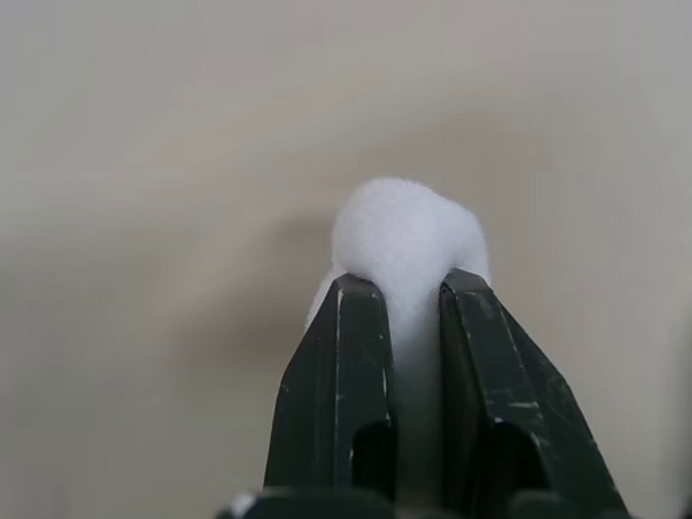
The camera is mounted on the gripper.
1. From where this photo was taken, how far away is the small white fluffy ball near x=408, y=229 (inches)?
3.3 in
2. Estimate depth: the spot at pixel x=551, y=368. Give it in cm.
6.9 cm
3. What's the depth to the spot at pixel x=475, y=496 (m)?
0.065 m
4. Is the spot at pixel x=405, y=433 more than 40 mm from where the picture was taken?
yes
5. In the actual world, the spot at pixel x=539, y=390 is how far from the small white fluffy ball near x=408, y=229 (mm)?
31 mm
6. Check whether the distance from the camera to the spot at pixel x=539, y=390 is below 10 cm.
yes
